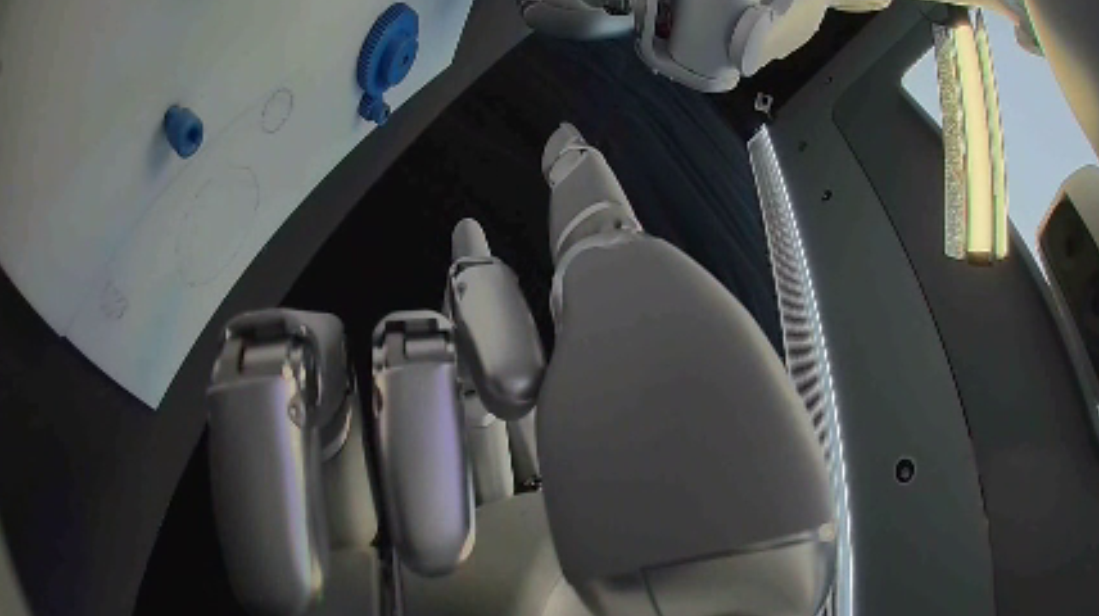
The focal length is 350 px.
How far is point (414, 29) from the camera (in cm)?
22.2
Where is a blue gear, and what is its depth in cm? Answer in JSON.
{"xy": [391, 50], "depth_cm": 20.9}
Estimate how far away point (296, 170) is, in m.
0.197
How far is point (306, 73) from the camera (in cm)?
15.6
